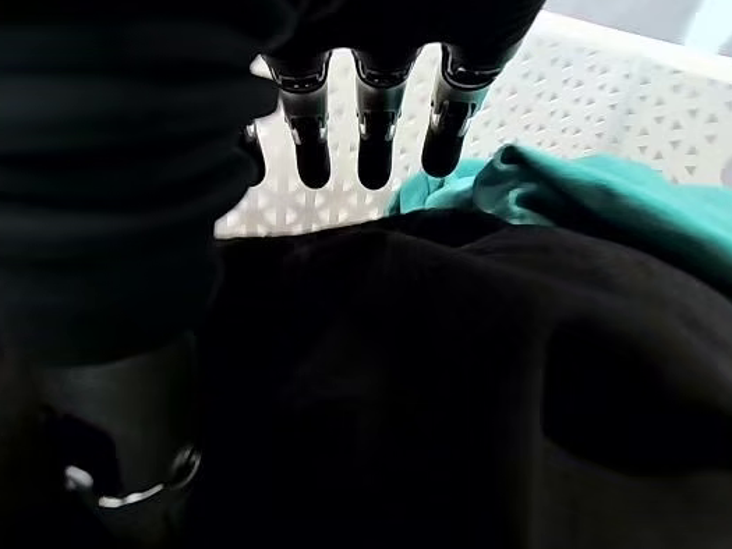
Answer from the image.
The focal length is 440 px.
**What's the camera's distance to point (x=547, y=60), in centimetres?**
approx. 25 centimetres

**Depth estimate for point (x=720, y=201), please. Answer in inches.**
approx. 8 inches

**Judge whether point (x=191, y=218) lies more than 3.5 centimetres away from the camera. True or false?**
true

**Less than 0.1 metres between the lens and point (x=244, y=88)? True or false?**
true

